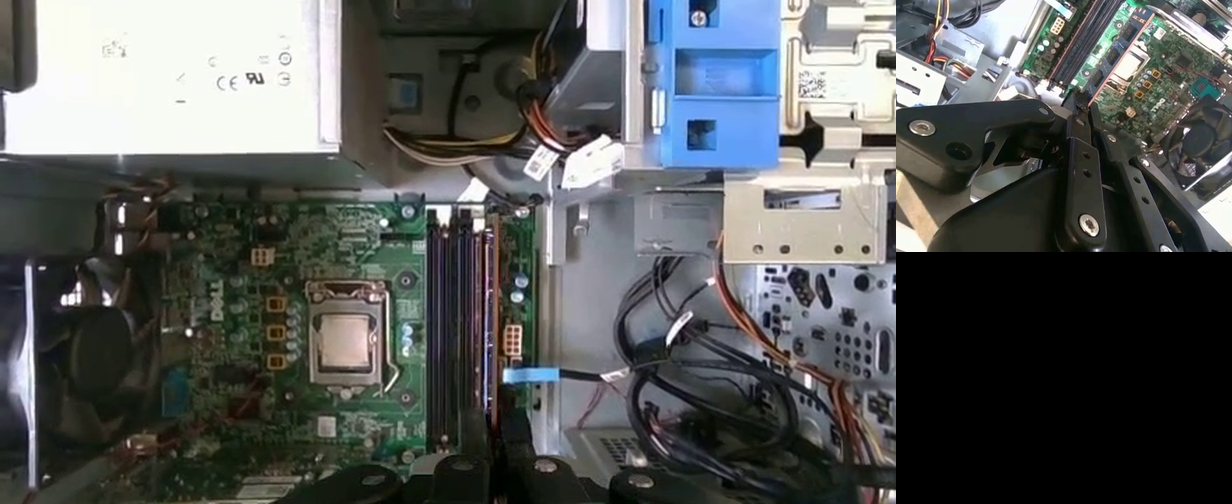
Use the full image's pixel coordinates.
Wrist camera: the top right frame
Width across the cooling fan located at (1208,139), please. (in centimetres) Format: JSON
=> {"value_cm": 9}
